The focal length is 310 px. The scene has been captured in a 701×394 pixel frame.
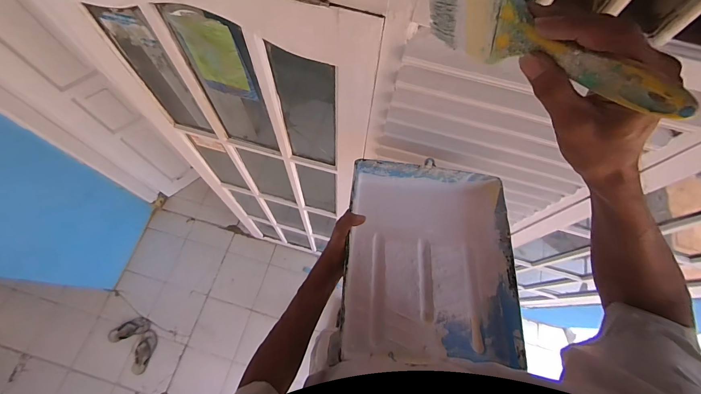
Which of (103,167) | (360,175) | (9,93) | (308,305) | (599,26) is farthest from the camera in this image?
(103,167)

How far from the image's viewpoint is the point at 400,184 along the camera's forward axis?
2.025ft

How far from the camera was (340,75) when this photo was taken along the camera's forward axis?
53.6 cm

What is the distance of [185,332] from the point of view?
215.9 cm

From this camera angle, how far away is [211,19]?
1.634 feet

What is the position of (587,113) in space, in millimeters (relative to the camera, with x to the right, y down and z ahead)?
(166, -58, 220)

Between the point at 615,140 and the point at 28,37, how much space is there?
1.788 meters

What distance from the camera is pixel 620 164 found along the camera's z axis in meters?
0.238

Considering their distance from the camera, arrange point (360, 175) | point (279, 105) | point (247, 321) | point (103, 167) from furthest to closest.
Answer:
point (247, 321) > point (103, 167) > point (279, 105) > point (360, 175)

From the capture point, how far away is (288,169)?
95.0cm

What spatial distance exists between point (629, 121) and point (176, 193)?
2638 millimetres

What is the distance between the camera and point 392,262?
22.07 inches

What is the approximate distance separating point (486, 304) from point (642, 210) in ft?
1.074

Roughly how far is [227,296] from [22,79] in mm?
1605

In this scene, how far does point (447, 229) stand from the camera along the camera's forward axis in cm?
60.8

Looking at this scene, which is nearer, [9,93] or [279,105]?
[279,105]

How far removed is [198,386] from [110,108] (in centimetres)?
183.0

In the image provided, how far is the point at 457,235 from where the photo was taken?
0.604m

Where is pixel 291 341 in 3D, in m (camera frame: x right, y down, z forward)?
(-0.091, 0.225, 0.492)

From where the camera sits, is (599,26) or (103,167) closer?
(599,26)

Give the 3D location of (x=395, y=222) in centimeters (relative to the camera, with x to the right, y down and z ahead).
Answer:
(8.5, 4.9, 59.3)

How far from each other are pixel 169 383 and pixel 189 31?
95.51 inches

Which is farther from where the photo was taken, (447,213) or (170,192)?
(170,192)
